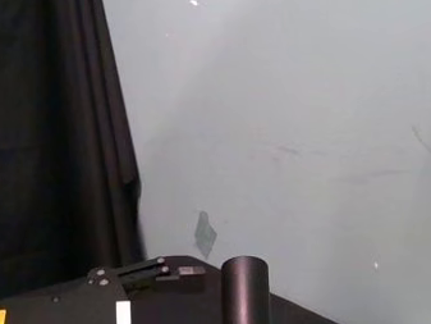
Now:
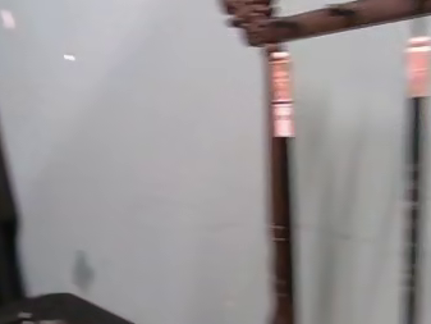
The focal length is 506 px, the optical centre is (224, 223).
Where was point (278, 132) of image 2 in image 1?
out of view
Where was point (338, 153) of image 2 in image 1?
out of view
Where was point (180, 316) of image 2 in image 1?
[314, 281]
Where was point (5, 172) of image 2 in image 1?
[126, 134]
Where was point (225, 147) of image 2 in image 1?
[378, 82]
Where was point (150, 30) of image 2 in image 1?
out of view
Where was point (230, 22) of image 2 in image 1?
out of view
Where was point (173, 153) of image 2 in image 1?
[311, 95]
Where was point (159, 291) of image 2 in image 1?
[289, 253]
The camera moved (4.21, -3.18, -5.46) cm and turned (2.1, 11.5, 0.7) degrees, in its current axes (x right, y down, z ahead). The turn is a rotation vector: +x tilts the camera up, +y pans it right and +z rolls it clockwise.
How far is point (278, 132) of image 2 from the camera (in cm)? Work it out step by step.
In image 1: out of view, so can't triangulate
Estimated depth ≈ 30.8 cm
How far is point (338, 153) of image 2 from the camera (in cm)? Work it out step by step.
In image 1: out of view, so can't triangulate
Estimated depth ≈ 42.8 cm
